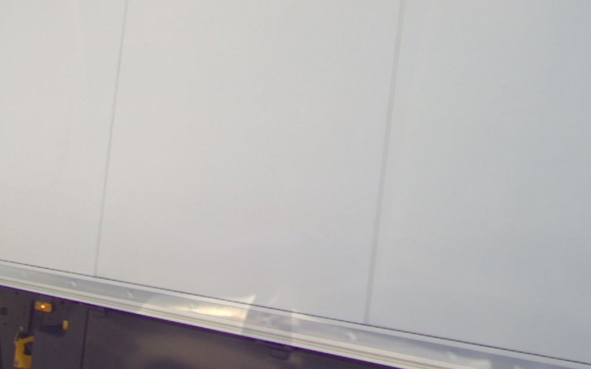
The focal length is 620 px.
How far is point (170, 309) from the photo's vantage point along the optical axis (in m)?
2.30

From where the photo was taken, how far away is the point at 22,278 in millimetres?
2697

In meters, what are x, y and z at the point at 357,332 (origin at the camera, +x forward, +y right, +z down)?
(2.00, 0.20, 0.46)

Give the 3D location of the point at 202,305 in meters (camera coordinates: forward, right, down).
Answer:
(2.28, -0.35, 0.43)

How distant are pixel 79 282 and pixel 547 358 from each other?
1.80 meters

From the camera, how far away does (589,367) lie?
1.74 metres

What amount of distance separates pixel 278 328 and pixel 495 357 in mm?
679

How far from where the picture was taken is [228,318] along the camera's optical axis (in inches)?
85.1

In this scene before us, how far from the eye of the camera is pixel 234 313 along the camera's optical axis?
2.16 meters

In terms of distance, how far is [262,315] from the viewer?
2167 mm

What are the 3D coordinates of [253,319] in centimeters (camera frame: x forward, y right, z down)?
(210, -15, 45)

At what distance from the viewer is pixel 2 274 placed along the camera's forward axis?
275 centimetres

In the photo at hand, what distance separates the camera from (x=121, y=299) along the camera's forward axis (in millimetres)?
2431

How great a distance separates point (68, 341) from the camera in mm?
3008

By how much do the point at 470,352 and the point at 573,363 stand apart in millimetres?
269

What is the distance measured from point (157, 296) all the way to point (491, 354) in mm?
1231
